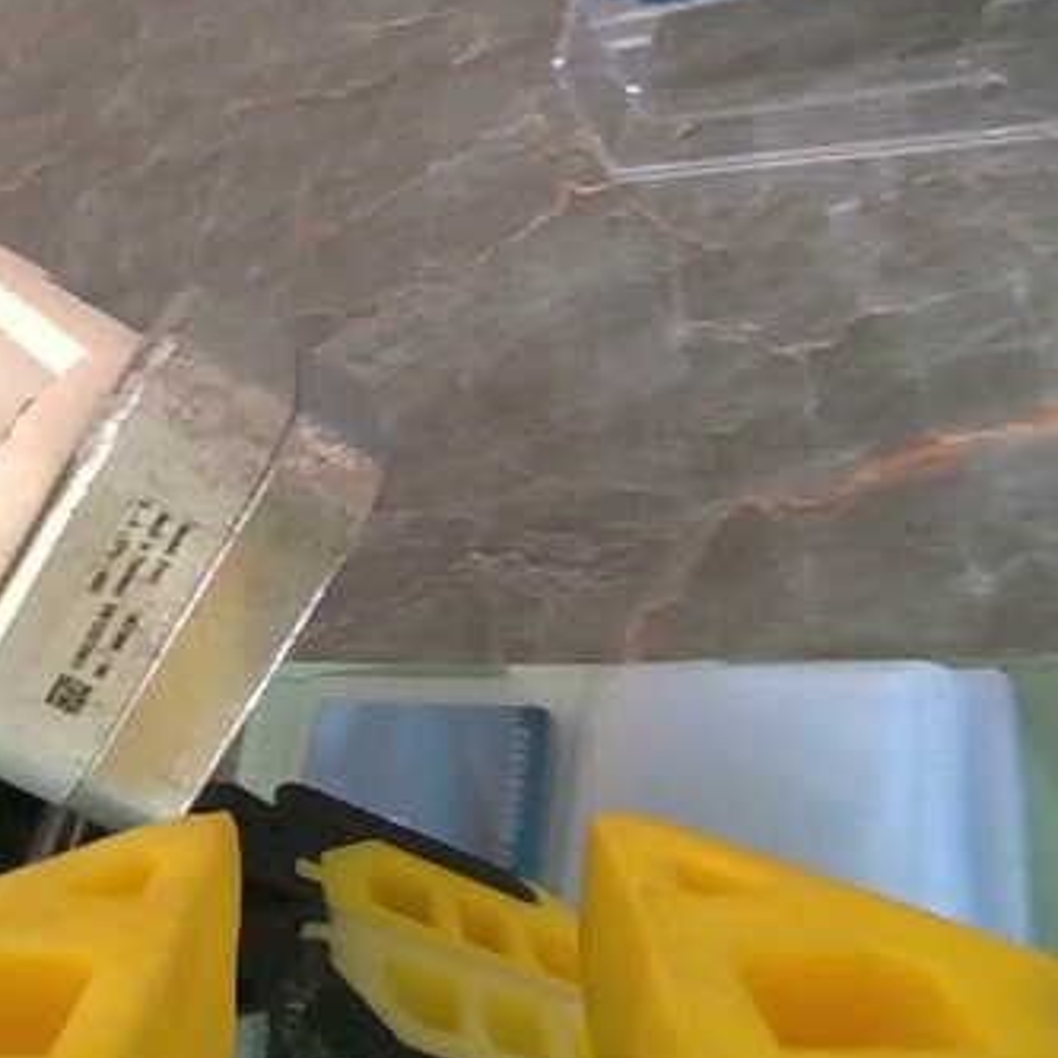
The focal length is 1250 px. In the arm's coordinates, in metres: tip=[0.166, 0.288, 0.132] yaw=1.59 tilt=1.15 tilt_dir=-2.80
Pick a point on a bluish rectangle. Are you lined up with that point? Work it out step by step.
Bluish rectangle: at (430, 770)
Going straight down, the gripper lands at: (899, 1038)
Offset right in the picture ≈ -0.075 m
Offset up in the picture ≈ 0.049 m
Picture right, in the arm's axes = (cos(yaw), sin(yaw)) = (cos(1.59), sin(1.59)) = (-0.019, 1.000)
Picture up, in the arm's axes = (-sin(yaw), cos(yaw)) = (-1.000, -0.019)
Move = offset right × picture right + offset up × picture up = -0.075 × (-0.019, 1.000) + 0.049 × (-1.000, -0.019) = (-0.048, -0.076) m
Goal = tip + move = (0.166, 0.288) + (-0.048, -0.076) = (0.118, 0.212) m
Length of the move = √((-0.048)² + (-0.076)²) = 0.090 m
Lined up (within 0.02 m)? 0.090 ≥ 0.02, so no
